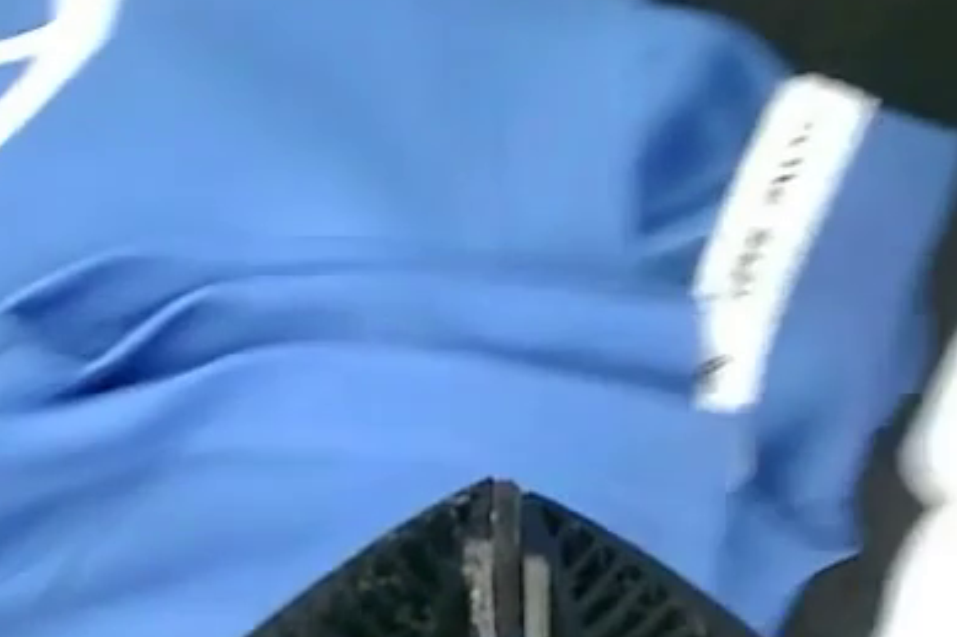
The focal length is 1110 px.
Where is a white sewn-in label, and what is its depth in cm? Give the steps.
Pixel: (778, 244)
Opposite edges: (698, 405), (831, 79)
Size in pixels = sqrt((831 - 698)^2 + (405 - 79)^2) = 352 px
Real size ≈ 5.1 cm
Distance = focal length * real size / size in pixels = 1110 * 5.1 / 352 = 16.1 cm
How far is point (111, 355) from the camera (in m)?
0.165
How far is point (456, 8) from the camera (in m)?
0.157
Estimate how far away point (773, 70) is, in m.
0.159
